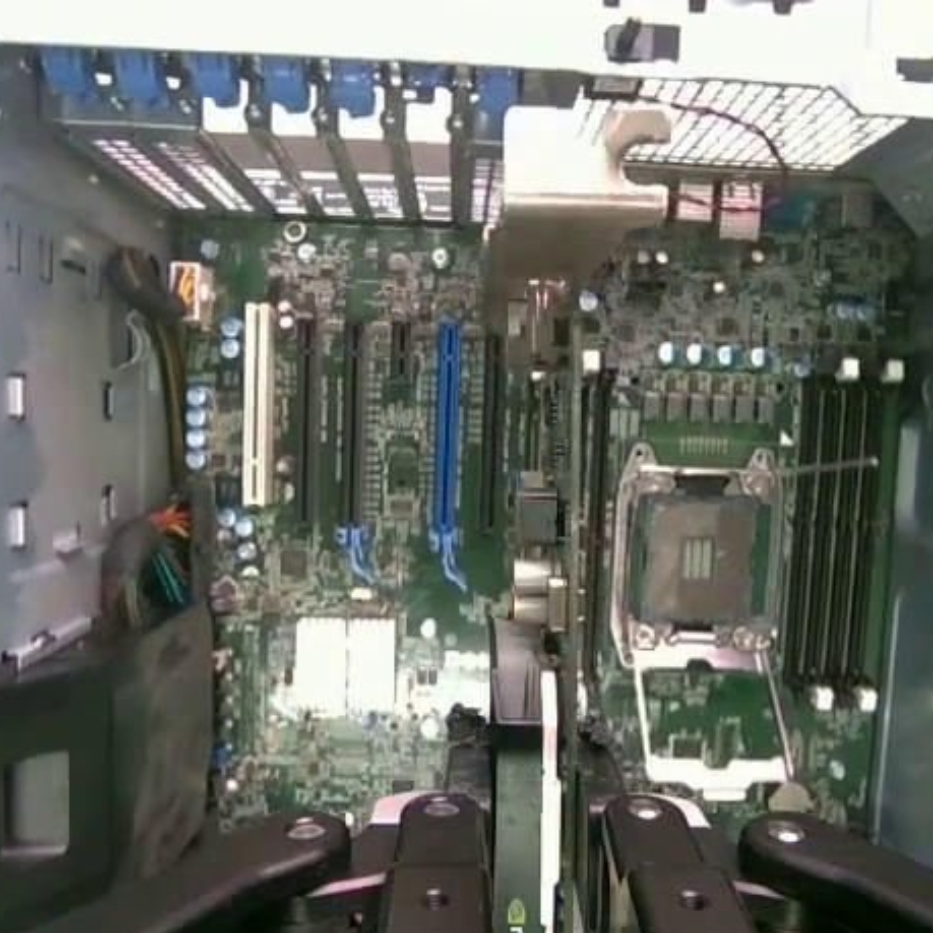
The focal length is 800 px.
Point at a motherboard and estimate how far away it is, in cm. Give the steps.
Location: (385, 442)
Edge pixels: (218, 526), (886, 507)
Apparent size = √((886 - 218)² + (526 - 507)²) = 668 px
Real size ≈ 30.2 cm
Depth = focal length × real size / apparent size = 800 × 30.2 / 668 = 36.2 cm
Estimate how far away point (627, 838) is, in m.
0.099
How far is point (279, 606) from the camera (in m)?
0.359
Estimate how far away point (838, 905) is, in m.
0.090
